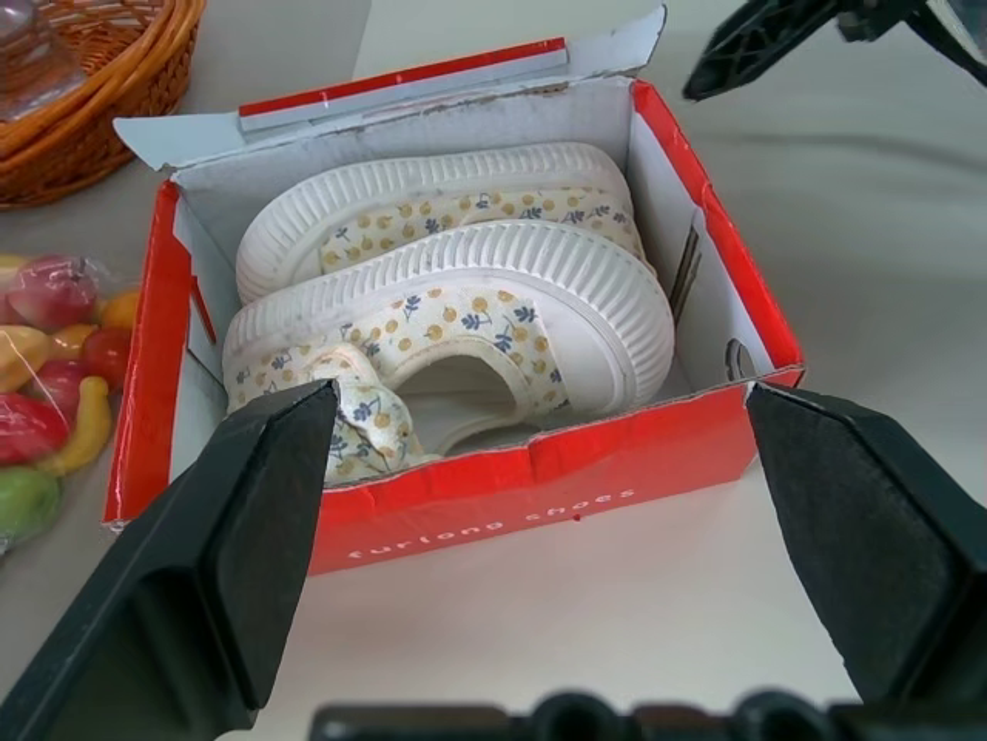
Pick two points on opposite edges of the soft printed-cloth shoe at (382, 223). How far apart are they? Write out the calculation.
True size ≈ 15.8 cm
Endpoints: (243, 239), (629, 196)
Size in pixels = sqrt((629 - 243)^2 + (239 - 196)^2) = 388 px
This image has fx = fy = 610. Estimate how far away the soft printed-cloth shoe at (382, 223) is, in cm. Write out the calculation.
Distance from the camera = focal length * true size / size in pixels = 610 * 15.8 / 388 = 24.8 cm
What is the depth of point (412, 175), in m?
0.245
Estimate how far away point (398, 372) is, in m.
0.198
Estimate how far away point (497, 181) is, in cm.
24.4
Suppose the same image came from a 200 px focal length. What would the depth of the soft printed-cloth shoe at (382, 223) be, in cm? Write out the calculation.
Distance from the camera = focal length * true size / size in pixels = 200 * 15.8 / 388 = 8.1 cm
